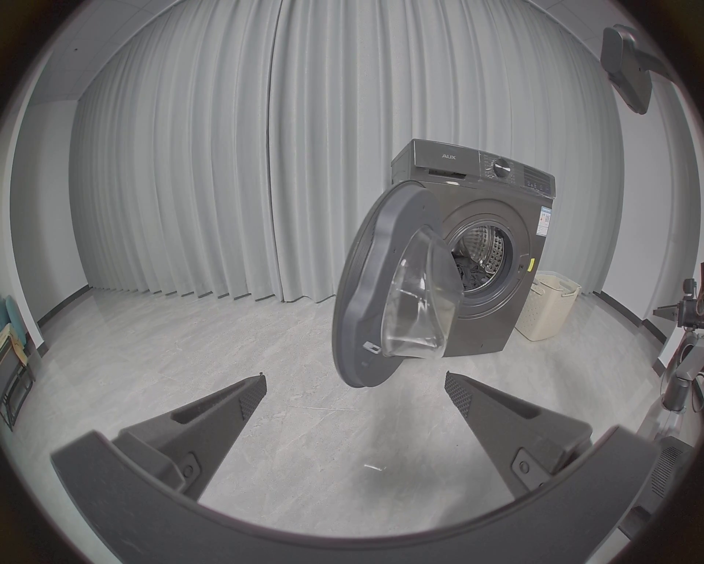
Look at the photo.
distance the point at (263, 314) and the open door @ (381, 288)
I need it in cm. A rough figure will do. Write numbers in words.
one hundred seven centimetres

Does the open door @ (381, 288) sit beyond the 39 centimetres mark from the camera?
no

Let me know the depth of the point at (210, 387). I need it in cm. A rough figure will do. Write numbers in words.
sixty-two centimetres

